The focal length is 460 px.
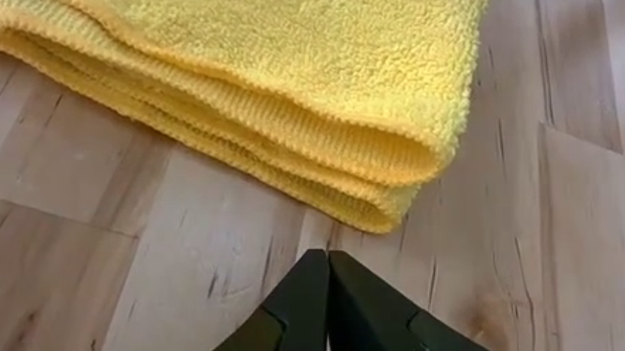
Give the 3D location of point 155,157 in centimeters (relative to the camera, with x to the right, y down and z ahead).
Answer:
(-4.8, -0.5, 13.8)

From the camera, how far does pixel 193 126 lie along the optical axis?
140 millimetres

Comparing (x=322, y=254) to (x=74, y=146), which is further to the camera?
(x=74, y=146)

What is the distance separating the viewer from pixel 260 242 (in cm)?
13.7

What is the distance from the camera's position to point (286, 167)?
138mm

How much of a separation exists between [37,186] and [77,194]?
0.035 ft

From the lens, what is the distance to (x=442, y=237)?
6.25 inches

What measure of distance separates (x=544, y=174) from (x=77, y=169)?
17.0 centimetres

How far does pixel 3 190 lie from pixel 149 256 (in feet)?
0.142

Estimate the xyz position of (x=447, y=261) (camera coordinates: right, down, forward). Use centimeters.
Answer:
(4.5, 2.9, 15.5)

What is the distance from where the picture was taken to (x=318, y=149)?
0.132m

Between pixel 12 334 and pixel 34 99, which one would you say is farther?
pixel 34 99

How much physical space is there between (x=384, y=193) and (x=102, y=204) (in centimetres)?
8.2

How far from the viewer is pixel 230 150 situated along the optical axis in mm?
143

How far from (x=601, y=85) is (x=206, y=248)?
19.8cm

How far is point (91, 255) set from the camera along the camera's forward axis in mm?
121

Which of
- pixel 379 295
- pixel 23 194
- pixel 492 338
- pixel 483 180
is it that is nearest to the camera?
pixel 379 295

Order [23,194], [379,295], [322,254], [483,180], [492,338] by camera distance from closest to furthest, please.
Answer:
[379,295], [322,254], [23,194], [492,338], [483,180]

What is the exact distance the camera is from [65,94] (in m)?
0.137

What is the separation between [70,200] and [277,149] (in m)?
0.061

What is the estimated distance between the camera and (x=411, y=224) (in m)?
0.157

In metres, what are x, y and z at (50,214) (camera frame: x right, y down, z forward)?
(-0.072, 0.011, 0.122)

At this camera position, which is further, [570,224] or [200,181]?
[570,224]
